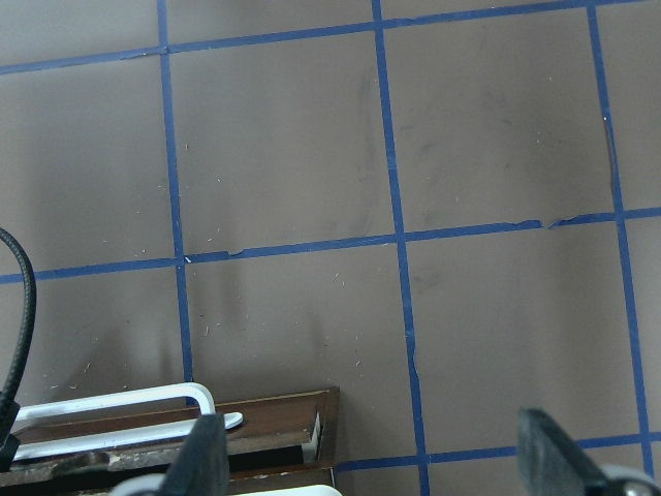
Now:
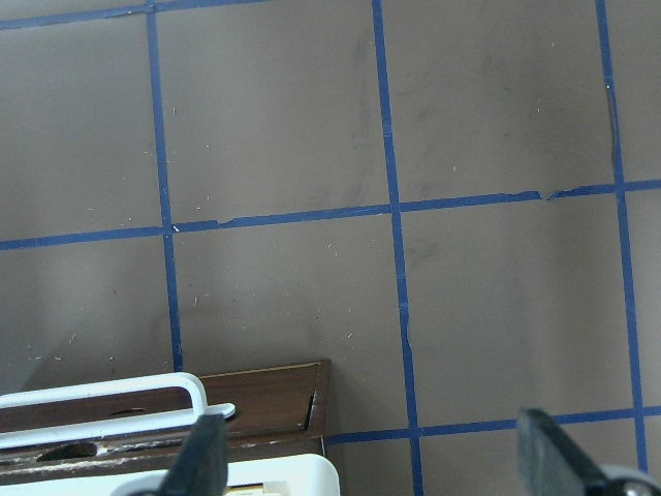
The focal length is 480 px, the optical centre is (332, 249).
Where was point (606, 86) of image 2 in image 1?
[603, 118]
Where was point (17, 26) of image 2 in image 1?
[37, 68]
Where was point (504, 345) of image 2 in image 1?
[510, 372]
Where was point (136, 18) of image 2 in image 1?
[151, 59]
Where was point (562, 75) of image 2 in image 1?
[560, 108]
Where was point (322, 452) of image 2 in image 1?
[332, 482]
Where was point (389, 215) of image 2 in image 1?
[395, 245]
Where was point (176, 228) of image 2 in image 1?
[188, 260]
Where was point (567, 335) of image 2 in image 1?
[572, 361]
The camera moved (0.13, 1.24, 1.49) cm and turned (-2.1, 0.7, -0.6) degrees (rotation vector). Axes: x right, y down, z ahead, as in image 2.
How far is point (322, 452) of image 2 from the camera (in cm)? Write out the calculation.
Match in image 1: (332, 482)
Lens distortion: small
With the camera's turn undone = (332, 482) rotated by (2.1, -0.7, 0.6) degrees = (324, 461)
Parallax in y = 461 − 452 = 9 px, too small to triangulate
Estimated depth ≈ 29.9 cm
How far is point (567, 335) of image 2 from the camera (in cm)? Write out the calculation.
Match in image 1: (572, 361)
Lens distortion: small
With the camera's turn undone = (572, 361) rotated by (2.1, -0.7, 0.6) degrees = (562, 344)
Parallax in y = 344 − 335 = 9 px, too small to triangulate
Estimated depth ≈ 50.7 cm
